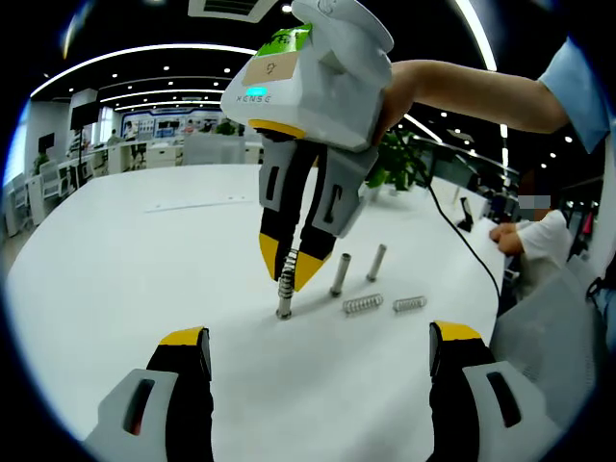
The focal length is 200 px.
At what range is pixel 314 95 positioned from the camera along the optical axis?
0.063 m

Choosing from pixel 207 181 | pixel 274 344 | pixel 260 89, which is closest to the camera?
pixel 260 89

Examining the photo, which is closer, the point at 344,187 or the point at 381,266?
the point at 344,187

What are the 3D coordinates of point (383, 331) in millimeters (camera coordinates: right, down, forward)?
(78, 114, 210)

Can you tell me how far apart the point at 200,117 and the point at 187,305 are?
6810 millimetres

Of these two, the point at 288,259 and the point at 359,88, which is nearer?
the point at 359,88

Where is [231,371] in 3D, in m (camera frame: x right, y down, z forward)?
(-0.073, 0.119, 0.136)

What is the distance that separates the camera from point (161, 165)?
6.054 ft

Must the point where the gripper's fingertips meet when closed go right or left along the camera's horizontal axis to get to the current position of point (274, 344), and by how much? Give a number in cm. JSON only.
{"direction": "left", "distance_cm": 4.4}

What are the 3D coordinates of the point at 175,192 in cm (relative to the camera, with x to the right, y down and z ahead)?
(-40.7, -11.8, 48.1)

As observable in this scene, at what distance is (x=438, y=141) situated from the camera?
4960 mm

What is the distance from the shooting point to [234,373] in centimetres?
13.5

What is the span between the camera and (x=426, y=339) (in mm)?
201

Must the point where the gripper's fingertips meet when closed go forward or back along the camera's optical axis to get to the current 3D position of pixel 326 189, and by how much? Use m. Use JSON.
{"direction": "forward", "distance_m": 0.019}

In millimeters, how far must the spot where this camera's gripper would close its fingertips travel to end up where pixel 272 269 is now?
80

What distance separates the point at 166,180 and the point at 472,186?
5.987m

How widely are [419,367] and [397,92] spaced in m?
0.256

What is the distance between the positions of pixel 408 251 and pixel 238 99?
1.421 ft

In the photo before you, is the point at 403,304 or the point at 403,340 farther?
the point at 403,304

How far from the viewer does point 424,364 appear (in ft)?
0.548

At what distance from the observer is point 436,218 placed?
75.0cm

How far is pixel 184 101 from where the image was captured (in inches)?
170.07

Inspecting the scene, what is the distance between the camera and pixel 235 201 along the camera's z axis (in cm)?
49.4

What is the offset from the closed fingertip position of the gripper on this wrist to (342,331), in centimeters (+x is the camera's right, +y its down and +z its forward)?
(2.5, 4.8, 8.9)

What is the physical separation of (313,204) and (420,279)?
0.277 metres

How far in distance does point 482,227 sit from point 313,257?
1196 millimetres

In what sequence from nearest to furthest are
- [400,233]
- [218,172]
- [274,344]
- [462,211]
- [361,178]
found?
[361,178], [274,344], [400,233], [218,172], [462,211]
